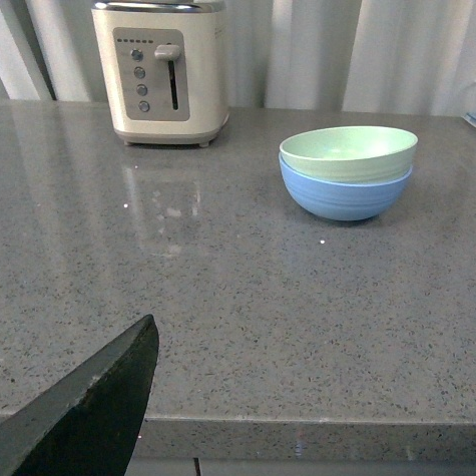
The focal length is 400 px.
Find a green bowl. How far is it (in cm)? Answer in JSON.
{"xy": [362, 145], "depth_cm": 44.8}
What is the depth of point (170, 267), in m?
0.337
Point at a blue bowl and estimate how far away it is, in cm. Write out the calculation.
Location: (336, 200)
Opposite edges: (286, 186), (399, 195)
Size in the image = sqrt((399 - 286)^2 + (195 - 186)^2) = 113 px
Real size ≈ 10.9 cm
Distance from the camera = focal length * real size / size in the image = 400 * 10.9 / 113 = 38.6 cm
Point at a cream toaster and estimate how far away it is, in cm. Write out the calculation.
Location: (161, 49)
Opposite edges: (104, 74), (225, 72)
Size in the image = sqrt((225 - 104)^2 + (74 - 72)^2) = 121 px
Real size ≈ 15.8 cm
Distance from the camera = focal length * real size / size in the image = 400 * 15.8 / 121 = 52.2 cm
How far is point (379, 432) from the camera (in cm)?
22.4
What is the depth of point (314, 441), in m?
0.227
